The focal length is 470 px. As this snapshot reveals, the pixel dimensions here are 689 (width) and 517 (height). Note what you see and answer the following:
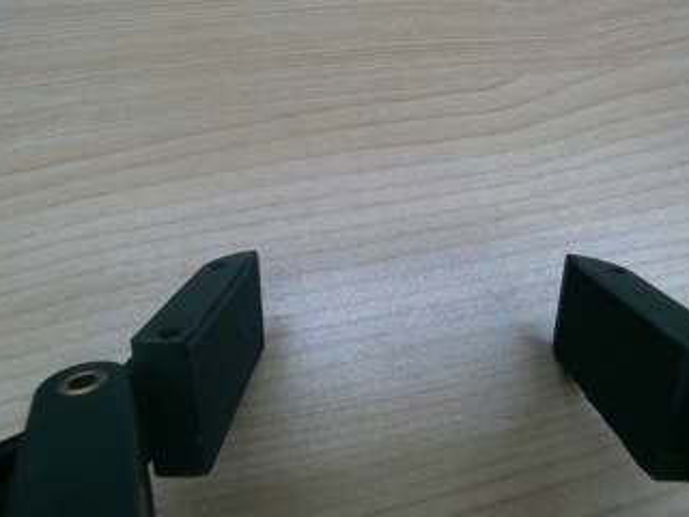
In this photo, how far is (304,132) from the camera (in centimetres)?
14.0

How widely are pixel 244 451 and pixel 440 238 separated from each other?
69mm

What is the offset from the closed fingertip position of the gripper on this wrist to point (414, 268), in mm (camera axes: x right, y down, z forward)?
(2, -4, 5)

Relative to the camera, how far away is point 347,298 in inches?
4.49

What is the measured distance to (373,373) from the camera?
0.10 metres

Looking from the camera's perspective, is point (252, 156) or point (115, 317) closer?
point (115, 317)

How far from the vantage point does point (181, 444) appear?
0.217 feet

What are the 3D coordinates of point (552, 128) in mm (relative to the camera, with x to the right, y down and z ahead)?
(63, -40, 138)

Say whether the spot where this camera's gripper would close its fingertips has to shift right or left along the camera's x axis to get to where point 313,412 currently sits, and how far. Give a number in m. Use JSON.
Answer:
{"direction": "left", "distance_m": 0.022}

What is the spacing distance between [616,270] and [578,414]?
1.41 inches

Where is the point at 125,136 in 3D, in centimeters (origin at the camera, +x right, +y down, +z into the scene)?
(-6.5, -3.6, 14.1)

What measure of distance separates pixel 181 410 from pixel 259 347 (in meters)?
0.04

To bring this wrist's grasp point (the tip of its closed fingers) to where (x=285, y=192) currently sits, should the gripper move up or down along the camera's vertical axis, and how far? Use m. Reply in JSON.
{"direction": "up", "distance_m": 0.025}

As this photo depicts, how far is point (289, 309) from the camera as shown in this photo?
0.11 metres

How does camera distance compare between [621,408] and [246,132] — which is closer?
[621,408]

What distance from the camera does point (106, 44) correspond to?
0.16 meters

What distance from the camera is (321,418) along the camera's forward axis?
0.10 meters

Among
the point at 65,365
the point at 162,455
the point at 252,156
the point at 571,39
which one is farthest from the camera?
the point at 571,39

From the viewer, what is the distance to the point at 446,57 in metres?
0.15

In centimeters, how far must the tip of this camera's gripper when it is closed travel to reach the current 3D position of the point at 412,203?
2.6

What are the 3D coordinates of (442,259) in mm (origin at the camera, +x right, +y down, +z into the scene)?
(25, 0, 118)

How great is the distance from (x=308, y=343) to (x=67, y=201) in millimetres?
79

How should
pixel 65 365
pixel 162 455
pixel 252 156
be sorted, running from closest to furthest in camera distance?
pixel 162 455 < pixel 65 365 < pixel 252 156

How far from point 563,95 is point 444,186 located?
0.178 ft

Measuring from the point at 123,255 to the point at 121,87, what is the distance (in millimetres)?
64

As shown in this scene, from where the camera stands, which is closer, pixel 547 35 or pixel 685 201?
pixel 685 201

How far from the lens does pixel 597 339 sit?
78 mm
